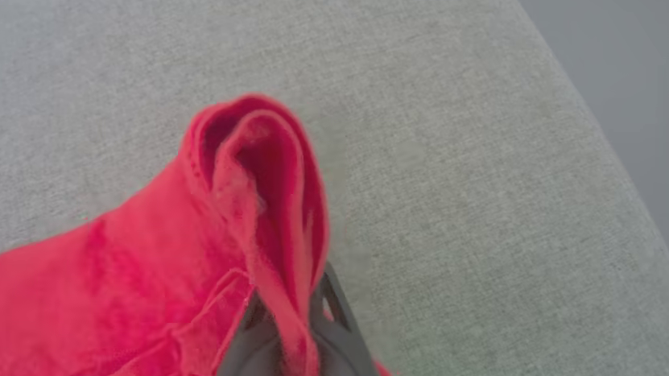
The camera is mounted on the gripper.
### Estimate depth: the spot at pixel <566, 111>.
Roughly 0.190 meters.

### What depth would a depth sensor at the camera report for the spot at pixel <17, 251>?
Roughly 0.161 meters.

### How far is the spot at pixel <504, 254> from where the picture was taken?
Roughly 0.173 meters.

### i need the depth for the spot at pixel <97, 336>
Roughly 0.149 meters.

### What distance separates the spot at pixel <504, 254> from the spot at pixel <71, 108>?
Roughly 0.229 meters.

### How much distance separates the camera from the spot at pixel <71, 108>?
Roughly 0.203 meters.

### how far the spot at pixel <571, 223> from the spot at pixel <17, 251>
Roughly 0.243 meters.

